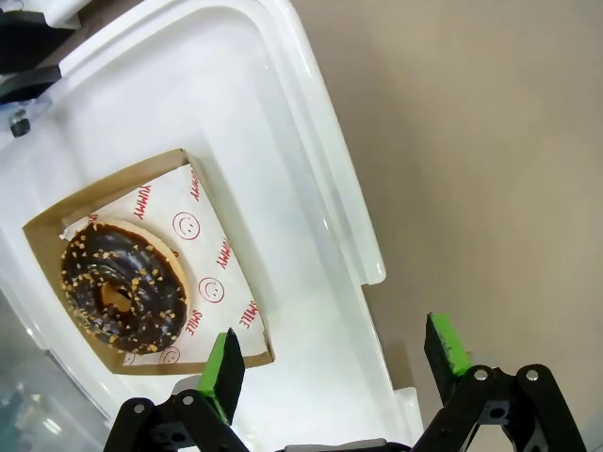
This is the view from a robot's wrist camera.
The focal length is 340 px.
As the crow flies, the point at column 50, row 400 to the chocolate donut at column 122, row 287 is 7 in.
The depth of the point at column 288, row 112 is 6 in.
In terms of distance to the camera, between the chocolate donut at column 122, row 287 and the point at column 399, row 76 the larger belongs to the chocolate donut at column 122, row 287.
